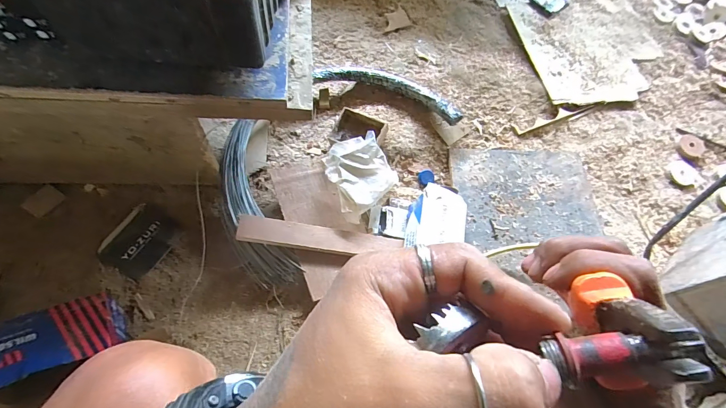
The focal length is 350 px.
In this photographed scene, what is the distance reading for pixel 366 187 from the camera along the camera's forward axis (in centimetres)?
62.3

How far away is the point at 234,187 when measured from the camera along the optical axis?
2.015 ft

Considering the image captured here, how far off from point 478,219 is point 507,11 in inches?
24.65

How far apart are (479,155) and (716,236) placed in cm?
41.1

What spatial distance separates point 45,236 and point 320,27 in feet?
2.381

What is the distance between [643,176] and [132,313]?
101.6 cm

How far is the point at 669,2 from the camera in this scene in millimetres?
1024

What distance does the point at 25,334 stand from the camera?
18.19 inches

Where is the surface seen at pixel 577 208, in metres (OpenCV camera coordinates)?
(0.422, 0.009, 0.686)

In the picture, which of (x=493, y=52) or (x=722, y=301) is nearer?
(x=722, y=301)

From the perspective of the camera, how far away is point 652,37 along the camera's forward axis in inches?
37.28

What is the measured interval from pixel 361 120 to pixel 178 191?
0.379 meters

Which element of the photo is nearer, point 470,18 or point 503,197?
point 503,197

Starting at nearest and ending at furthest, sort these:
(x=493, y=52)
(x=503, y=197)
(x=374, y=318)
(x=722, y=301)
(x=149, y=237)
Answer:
(x=374, y=318) → (x=722, y=301) → (x=149, y=237) → (x=503, y=197) → (x=493, y=52)

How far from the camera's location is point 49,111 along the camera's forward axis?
0.438 meters

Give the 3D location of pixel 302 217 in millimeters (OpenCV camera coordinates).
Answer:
(-107, 24, 617)

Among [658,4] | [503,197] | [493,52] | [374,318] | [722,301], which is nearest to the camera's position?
[374,318]

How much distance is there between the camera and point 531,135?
78.6 cm

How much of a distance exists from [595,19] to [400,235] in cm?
86.1

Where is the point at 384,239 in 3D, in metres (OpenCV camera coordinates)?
(0.038, 0.063, 0.623)

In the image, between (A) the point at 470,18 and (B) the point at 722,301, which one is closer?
(B) the point at 722,301

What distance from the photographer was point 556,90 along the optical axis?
0.821 metres

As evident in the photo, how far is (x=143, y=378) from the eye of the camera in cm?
20.3
